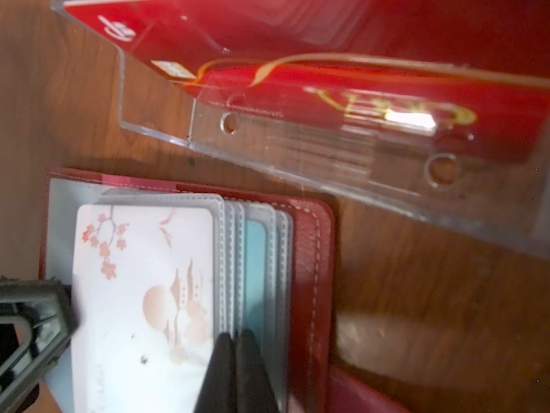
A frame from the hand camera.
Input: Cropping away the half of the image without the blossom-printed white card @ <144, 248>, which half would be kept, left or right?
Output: Left
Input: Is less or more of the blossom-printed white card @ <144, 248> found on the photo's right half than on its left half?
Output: Less
